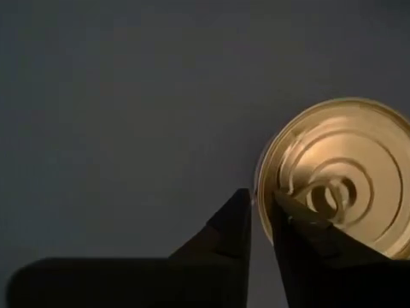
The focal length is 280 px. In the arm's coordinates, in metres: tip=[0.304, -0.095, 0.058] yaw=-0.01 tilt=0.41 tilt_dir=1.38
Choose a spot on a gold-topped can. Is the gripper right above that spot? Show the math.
Gold-topped can: pixel (348, 175)
Where the gripper would land: (247, 193)
Offset right in the image ≈ 0.037 m
Offset up in the image ≈ 0.011 m
Image right, in the arm's axes = (cos(yaw), sin(yaw)) = (cos(-0.01), sin(-0.01)) = (1.000, -0.010)
Image up, in the arm's axes = (-sin(yaw), cos(yaw)) = (0.010, 1.000)
Move = offset right × image right + offset up × image up = 0.037 × (1.000, -0.010) + 0.011 × (0.010, 1.000) = (0.037, 0.011) m
Goal = tip + move = (0.304, -0.095) + (0.037, 0.011) = (0.341, -0.084) m
Distance to move = √(0.037² + 0.011²) = 0.039 m
Lined up (within 0.02 m)? 0.039 ≥ 0.02, so no
